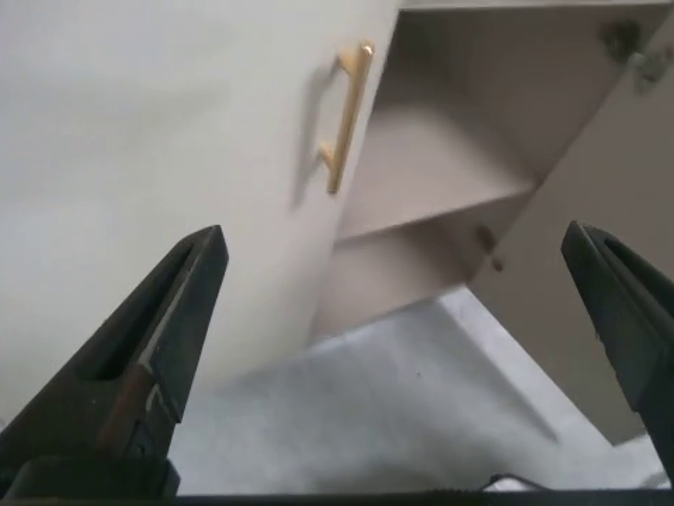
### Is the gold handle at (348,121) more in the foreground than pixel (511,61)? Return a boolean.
true

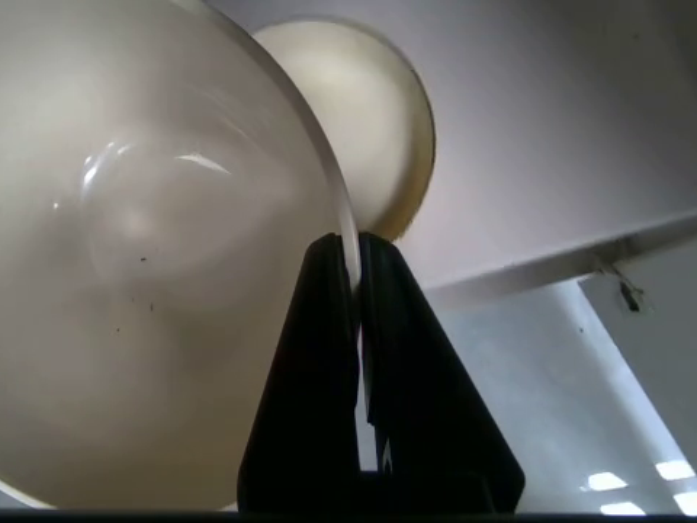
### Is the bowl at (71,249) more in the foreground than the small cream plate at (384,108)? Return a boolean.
true

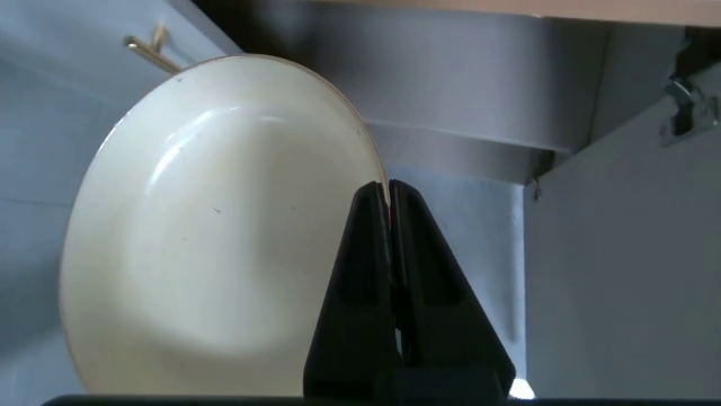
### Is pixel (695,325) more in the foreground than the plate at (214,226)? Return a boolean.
false

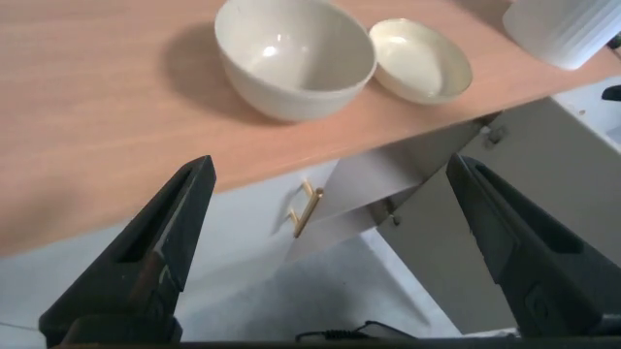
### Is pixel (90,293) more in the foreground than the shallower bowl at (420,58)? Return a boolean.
true

